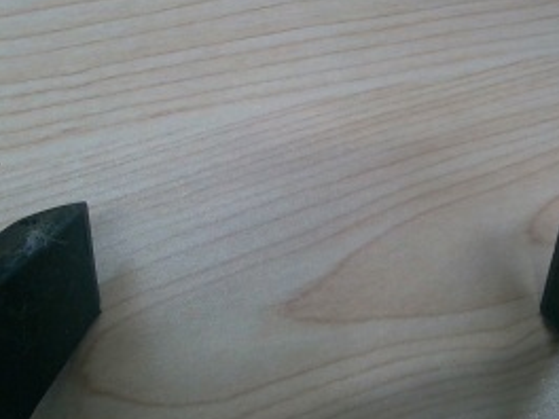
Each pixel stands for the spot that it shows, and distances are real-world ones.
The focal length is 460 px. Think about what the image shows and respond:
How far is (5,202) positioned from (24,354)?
55mm

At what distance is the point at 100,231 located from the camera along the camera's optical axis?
0.347 ft

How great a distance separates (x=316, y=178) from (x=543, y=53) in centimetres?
7.6

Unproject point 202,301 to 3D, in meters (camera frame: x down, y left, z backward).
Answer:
(0.020, 0.017, -0.099)

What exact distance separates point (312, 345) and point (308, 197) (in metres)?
0.03

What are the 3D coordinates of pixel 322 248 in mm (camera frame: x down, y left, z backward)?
(9, -10, -104)

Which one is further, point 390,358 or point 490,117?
point 490,117

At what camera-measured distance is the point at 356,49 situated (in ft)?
0.42

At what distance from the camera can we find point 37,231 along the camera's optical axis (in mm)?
74

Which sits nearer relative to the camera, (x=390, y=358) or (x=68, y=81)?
(x=390, y=358)

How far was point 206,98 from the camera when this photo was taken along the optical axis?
121mm

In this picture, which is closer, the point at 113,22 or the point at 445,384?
the point at 445,384

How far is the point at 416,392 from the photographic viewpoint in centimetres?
9.2

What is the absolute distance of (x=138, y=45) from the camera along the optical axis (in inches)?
5.05

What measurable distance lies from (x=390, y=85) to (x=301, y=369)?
0.249ft

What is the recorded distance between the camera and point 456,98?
121 millimetres

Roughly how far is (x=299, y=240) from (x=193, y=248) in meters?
0.02

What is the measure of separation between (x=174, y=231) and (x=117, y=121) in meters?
0.04

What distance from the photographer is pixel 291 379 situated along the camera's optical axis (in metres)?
0.09

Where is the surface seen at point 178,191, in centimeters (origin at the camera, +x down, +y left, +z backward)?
(-0.4, 2.4, -11.0)

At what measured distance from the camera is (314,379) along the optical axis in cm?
9.3
